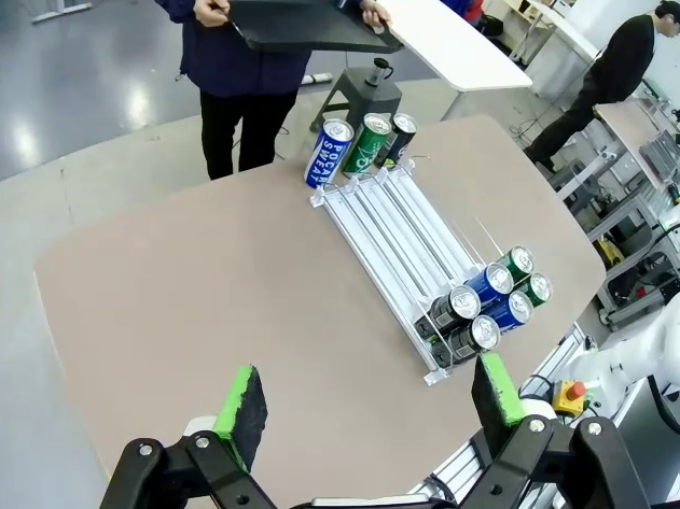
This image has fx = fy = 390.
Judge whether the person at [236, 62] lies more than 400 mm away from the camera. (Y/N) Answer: Y
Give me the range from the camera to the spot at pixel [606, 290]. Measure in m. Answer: roughly 2.038 m
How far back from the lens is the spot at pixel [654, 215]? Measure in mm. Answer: roughly 1602 mm
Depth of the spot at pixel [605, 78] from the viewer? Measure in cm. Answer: roughly 166.0 cm
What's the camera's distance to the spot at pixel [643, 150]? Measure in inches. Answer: roughly 63.6 in
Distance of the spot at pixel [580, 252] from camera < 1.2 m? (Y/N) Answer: Y
